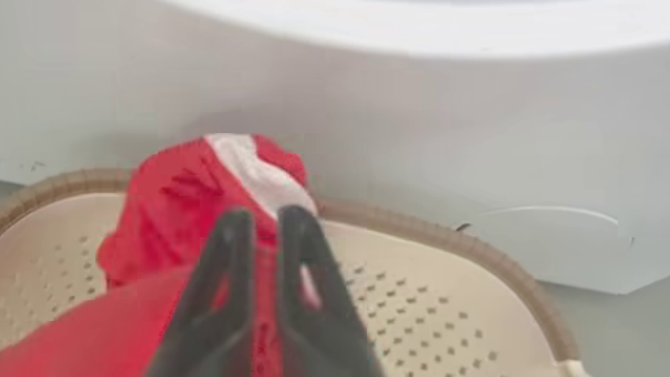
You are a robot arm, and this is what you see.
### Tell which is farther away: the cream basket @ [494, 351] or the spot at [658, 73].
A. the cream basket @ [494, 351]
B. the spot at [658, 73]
A

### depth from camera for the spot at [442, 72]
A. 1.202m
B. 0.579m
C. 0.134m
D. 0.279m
D

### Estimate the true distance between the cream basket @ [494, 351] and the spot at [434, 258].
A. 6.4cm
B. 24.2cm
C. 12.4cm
A

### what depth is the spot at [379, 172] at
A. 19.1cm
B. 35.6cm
B

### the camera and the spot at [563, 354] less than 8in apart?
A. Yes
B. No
B

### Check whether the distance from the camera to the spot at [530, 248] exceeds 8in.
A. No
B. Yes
B

